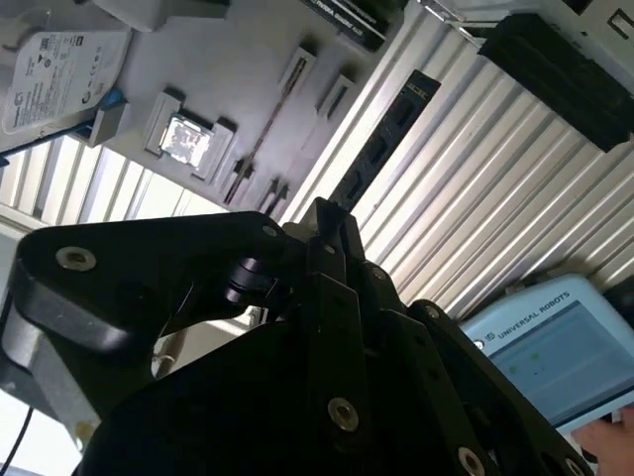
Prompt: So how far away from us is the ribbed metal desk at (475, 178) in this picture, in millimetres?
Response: About 355 millimetres.

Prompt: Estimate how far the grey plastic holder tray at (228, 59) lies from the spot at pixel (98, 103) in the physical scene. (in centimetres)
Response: Close to 10.4 centimetres.

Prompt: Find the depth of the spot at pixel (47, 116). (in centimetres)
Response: Roughly 24.0 centimetres from the viewpoint.

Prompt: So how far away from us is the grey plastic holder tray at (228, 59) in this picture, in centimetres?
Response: I'd estimate 30.1 centimetres.

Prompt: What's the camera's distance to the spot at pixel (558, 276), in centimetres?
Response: Roughly 38.3 centimetres.

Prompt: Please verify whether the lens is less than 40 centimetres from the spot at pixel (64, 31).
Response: yes

